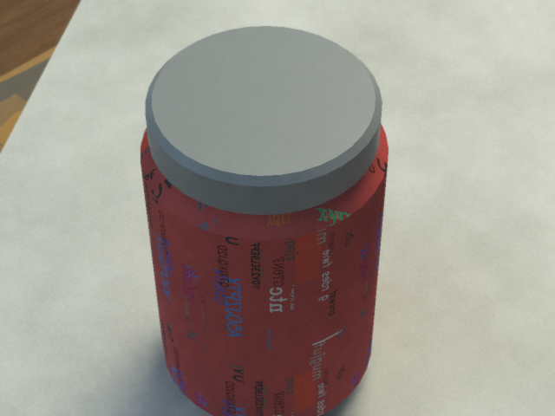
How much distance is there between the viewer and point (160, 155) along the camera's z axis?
13.13 inches

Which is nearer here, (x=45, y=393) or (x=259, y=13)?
(x=45, y=393)

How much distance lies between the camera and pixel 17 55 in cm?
220.0

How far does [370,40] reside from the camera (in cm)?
54.4

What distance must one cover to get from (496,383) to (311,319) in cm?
9.0

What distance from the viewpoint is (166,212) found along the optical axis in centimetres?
34.2

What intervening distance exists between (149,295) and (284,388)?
8.2 cm

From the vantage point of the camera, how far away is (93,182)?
1.590 ft

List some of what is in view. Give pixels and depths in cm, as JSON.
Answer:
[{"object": "jar", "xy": [265, 218], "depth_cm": 33.1}]

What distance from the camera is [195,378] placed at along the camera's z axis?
1.289 feet

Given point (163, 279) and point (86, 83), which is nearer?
point (163, 279)

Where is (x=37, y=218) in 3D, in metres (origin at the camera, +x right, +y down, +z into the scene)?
(-0.093, 0.004, 0.471)

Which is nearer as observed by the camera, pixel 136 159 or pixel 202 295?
pixel 202 295

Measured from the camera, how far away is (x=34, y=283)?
1.473 feet

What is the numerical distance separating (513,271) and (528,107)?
0.092 m

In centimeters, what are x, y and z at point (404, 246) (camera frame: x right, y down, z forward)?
(4.8, 1.5, 46.1)

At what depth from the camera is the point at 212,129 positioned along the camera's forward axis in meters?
0.332

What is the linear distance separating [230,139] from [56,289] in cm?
14.4
